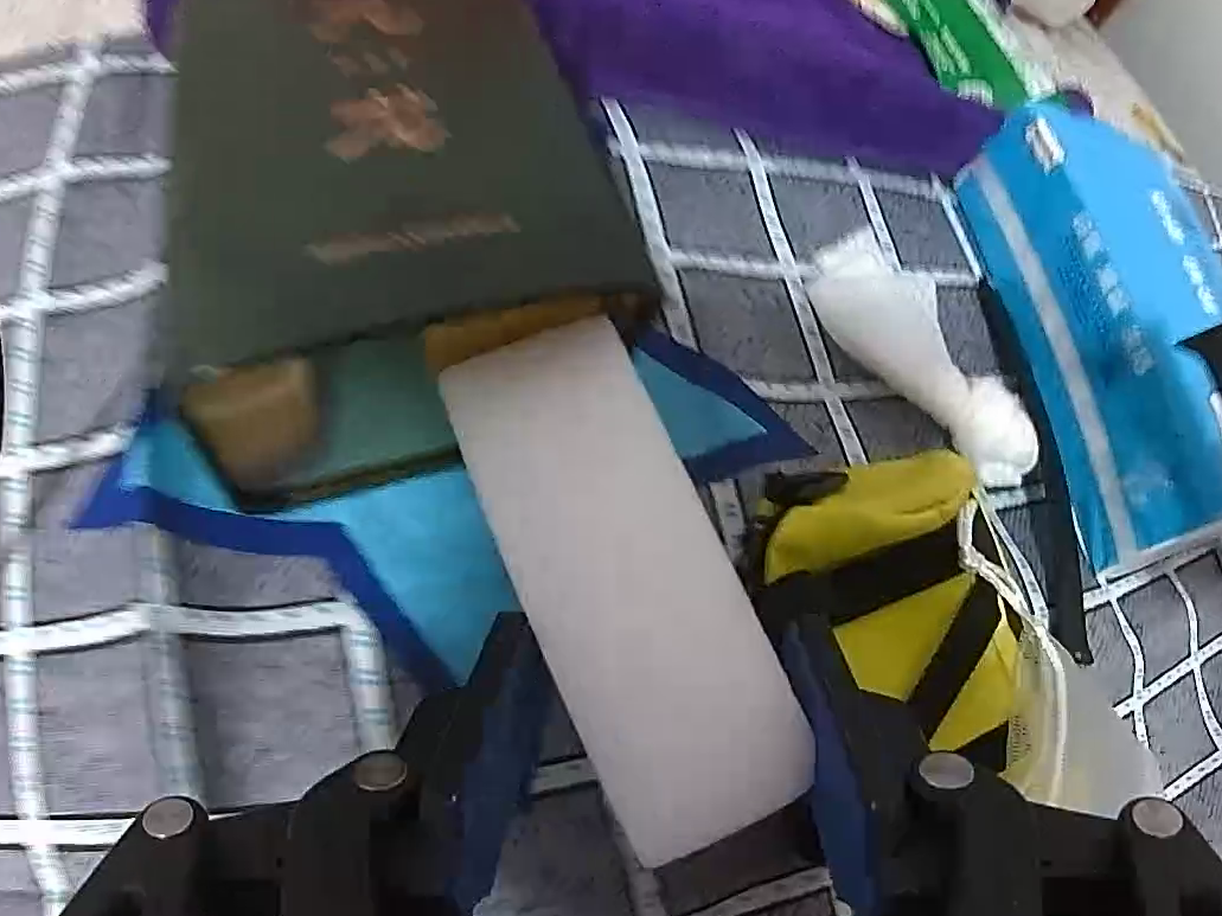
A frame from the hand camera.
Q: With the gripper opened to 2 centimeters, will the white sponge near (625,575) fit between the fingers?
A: no
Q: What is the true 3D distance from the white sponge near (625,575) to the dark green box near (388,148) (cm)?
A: 7.6 centimeters
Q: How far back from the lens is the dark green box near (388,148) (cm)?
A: 10.3 centimeters
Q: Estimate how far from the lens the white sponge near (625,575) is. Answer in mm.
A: 105 millimeters
